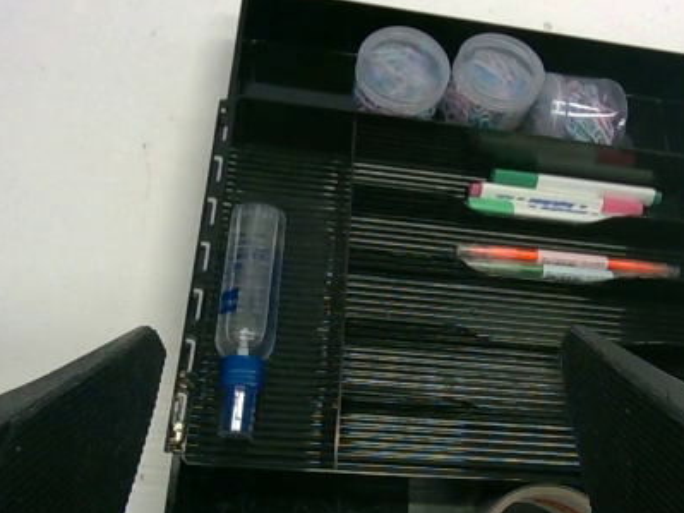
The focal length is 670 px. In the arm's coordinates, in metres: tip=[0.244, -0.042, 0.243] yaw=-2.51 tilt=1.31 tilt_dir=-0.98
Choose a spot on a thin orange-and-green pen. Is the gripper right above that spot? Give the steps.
Thin orange-and-green pen: pixel (570, 259)
Going straight down, the gripper lands at: (296, 503)
Gap right in the image ~ 0.165 m
Gap up in the image ~ 0.152 m
Image right, in the arm's axes = (cos(yaw), sin(yaw)) = (cos(-2.51), sin(-2.51)) = (-0.807, -0.590)
Image up, in the arm's axes = (-sin(yaw), cos(yaw)) = (0.590, -0.807)
Move = gap right * image right + gap up * image up = 0.165 * (-0.807, -0.590) + 0.152 * (0.590, -0.807) = (-0.043, -0.220) m
Target = tip + move = (0.244, -0.042) + (-0.043, -0.220) = (0.201, -0.262) m
Distance to move = sqrt((-0.043)**2 + (-0.220)**2) = 0.224 m
Lined up (within 0.02 m)? 0.224 >= 0.02, so no
